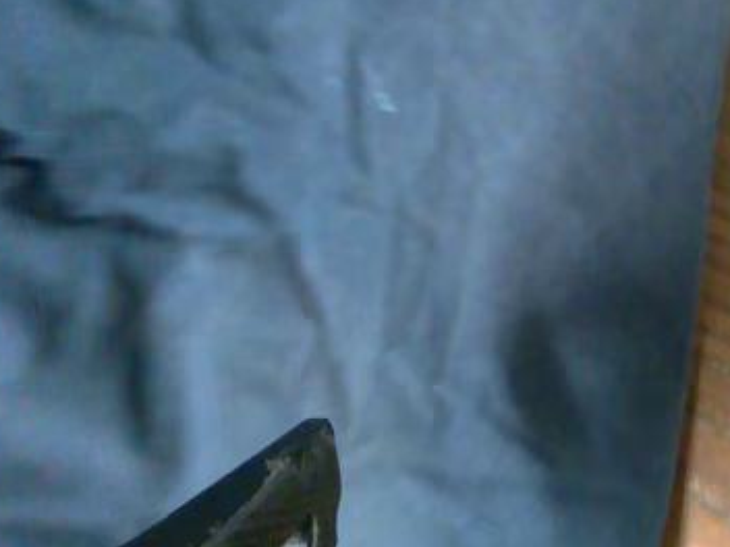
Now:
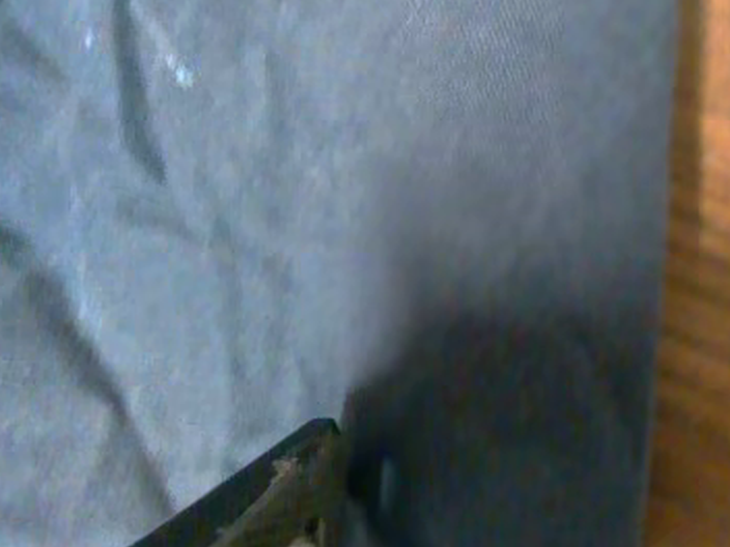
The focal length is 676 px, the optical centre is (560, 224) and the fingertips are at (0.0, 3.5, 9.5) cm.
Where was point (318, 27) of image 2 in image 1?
[476, 75]
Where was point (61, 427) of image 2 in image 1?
[288, 337]
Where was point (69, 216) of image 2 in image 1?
[308, 198]
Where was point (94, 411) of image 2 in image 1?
[307, 327]
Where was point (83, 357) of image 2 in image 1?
[305, 290]
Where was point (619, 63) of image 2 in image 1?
[679, 105]
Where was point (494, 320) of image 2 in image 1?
[579, 277]
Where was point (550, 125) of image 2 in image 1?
[629, 145]
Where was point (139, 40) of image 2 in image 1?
[363, 82]
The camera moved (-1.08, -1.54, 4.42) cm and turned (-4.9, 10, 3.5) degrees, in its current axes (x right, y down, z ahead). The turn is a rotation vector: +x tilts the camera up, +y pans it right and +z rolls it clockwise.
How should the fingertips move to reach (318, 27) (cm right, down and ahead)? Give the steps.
In image 1: (476, 75)
Lens distortion: small, but the shift is too small to rely on once the turn is undone
Depth by eye: about 11.9 cm
Right of the camera = (x - centre x) * depth / focal length = (318 - 560) * 11.9 / 676 = -4.3 cm
Down from the camera = (y - centre y) * depth / focal length = (27 - 224) * 11.9 / 676 = -3.5 cm
Offset = (right, down, depth) - fingertips = (-4.3, -3.5, 11.9) - (0.0, 3.5, 9.5) = (-4.3, -7.0, 2.4) cm
Between the fingers? no
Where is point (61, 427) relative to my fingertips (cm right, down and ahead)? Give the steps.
In image 1: (288, 337)
Lens distortion: small
With the camera's turn undone = (288, 337) rotated by (4.9, -10, -3.5) degrees = (150, 307)
Shift in y = 307 - 427 = -120 px
Pixels from centre = 307 - 224 = 83 px
Depth = (focal length * move down - pixels from centre * move ahead) / shift = (676 * (-1.54) - 83 * 4.42) / (-120) = (-1041.04 - 366.86) / (-120) = -1407.9 / (-120) = 11.7 cm
Right of the camera = (x - centre x) * depth / focal length = (61 - 560) * 11.7 / 676 = -8.6 cm
Down from the camera = (y - centre y) * depth / focal length = (427 - 224) * 11.7 / 676 = 3.5 cm
Offset = (right, down, depth) - fingertips = (-8.6, 3.5, 11.7) - (0.0, 3.5, 9.5) = (-8.6, 0.0, 2.2) cm
Between the fingers? no
